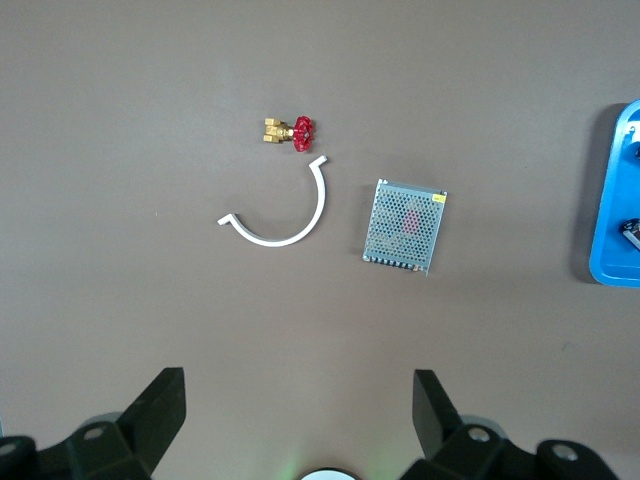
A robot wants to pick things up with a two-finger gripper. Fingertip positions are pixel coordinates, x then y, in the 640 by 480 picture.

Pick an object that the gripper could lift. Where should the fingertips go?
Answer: [[290, 135], [318, 136]]

